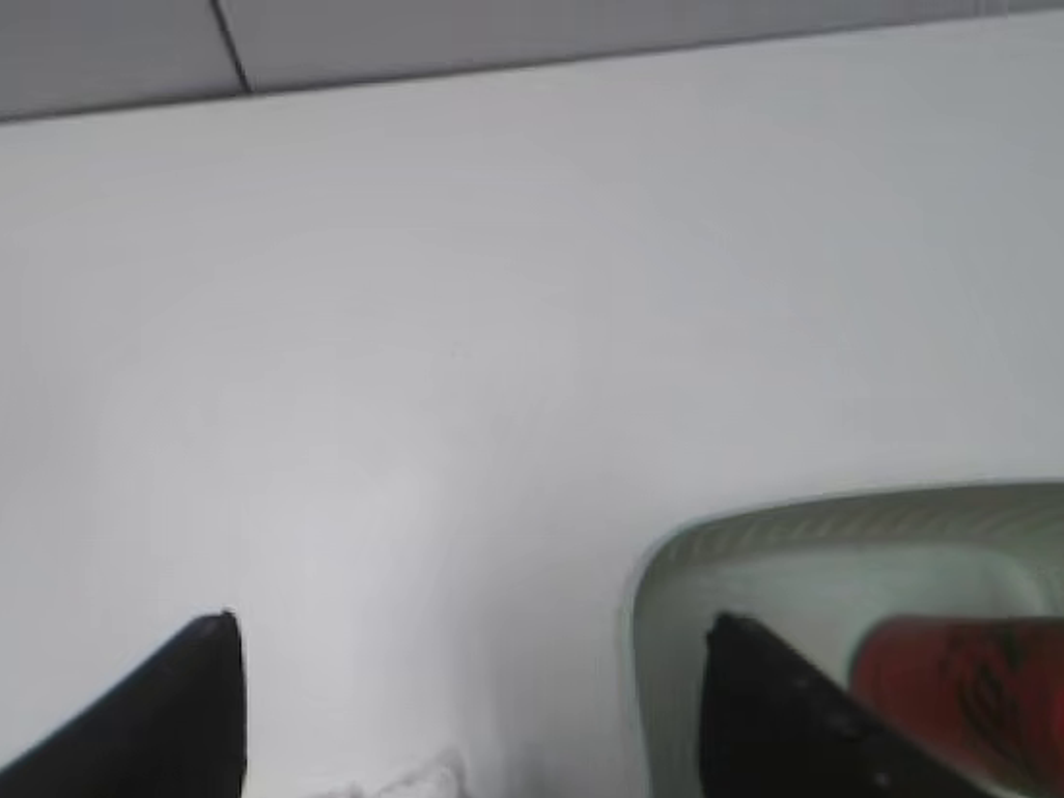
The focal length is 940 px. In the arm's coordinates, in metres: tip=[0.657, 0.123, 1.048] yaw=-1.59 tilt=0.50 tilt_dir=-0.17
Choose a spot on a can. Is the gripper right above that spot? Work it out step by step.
Can: at (964, 667)
Spot straight below the gripper: (408, 607)
Offset right in the image ~ 0.188 m
Offset up in the image ~ -0.014 m
Image right, in the arm's axes = (cos(yaw), sin(yaw)) = (cos(-1.59), sin(-1.59)) = (-0.019, -1.000)
Image up, in the arm's axes = (-sin(yaw), cos(yaw)) = (1.000, -0.019)
Move = offset right * image right + offset up * image up = 0.188 * (-0.019, -1.000) + (-0.014) * (1.000, -0.019) = (-0.018, -0.188) m
Target = tip + move = (0.657, 0.123) + (-0.018, -0.188) = (0.639, -0.065) m
Length of the move = sqrt((-0.018)**2 + (-0.188)**2) = 0.189 m
Lined up (within 0.02 m)? 0.189 >= 0.02, so no
